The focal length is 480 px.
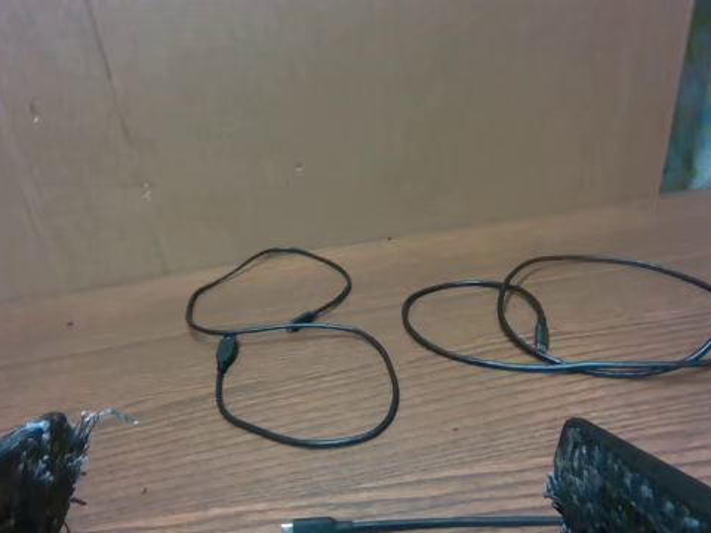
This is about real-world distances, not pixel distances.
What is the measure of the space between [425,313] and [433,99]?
0.269 meters

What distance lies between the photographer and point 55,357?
479 mm

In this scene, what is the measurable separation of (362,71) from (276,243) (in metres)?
0.239

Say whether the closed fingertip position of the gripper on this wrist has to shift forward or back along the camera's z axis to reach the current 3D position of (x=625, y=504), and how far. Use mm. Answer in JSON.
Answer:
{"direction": "back", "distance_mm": 18}

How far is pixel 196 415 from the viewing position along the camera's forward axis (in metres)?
0.376

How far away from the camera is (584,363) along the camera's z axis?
14.74 inches

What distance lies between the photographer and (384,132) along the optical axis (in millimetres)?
590

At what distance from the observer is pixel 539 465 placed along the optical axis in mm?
303

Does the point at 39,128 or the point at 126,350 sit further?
the point at 39,128

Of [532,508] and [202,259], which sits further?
[202,259]

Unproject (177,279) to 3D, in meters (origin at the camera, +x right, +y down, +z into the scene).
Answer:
(-0.234, 0.017, 0.616)

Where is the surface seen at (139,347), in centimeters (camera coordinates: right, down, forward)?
(-22.1, 8.3, 47.7)

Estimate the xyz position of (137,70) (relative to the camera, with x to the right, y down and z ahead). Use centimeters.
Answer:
(-25.0, -22.4, 52.9)

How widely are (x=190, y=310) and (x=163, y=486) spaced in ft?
0.806

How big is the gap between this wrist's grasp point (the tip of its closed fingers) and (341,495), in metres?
0.229

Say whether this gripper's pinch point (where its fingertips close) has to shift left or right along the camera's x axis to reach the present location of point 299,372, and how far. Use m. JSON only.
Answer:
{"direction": "left", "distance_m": 0.042}

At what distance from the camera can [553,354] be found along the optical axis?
15.54 inches

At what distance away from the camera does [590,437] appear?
0.086 metres

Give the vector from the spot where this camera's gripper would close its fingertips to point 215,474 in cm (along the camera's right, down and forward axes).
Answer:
(-8.9, 10.7, 22.6)

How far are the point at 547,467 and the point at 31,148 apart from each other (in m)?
0.622

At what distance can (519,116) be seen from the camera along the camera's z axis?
600 millimetres

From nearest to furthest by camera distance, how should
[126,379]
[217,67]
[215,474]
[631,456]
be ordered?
[631,456] → [215,474] → [126,379] → [217,67]

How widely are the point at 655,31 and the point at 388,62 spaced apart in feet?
1.025

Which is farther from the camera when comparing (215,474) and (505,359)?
(505,359)

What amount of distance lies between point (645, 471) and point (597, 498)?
1.5 cm

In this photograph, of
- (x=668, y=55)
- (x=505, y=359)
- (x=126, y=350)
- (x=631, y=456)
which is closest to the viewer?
(x=631, y=456)

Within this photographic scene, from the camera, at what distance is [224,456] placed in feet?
1.100
